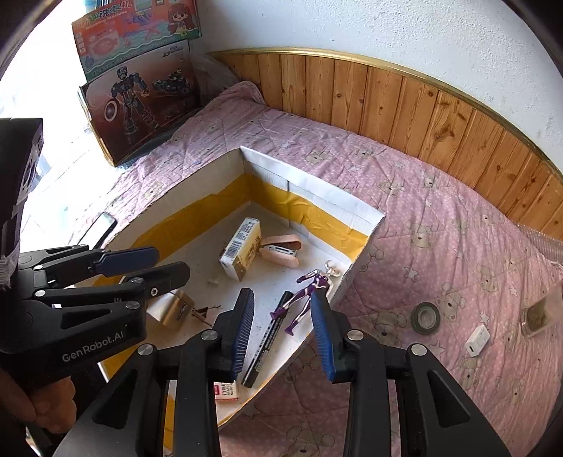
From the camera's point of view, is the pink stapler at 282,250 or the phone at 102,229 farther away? phone
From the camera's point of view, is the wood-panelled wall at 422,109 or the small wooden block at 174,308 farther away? wood-panelled wall
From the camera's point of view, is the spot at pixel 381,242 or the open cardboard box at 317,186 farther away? spot at pixel 381,242
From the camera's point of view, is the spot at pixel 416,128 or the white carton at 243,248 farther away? spot at pixel 416,128
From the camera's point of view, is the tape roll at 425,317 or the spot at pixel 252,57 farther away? spot at pixel 252,57
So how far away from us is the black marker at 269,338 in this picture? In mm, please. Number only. 240
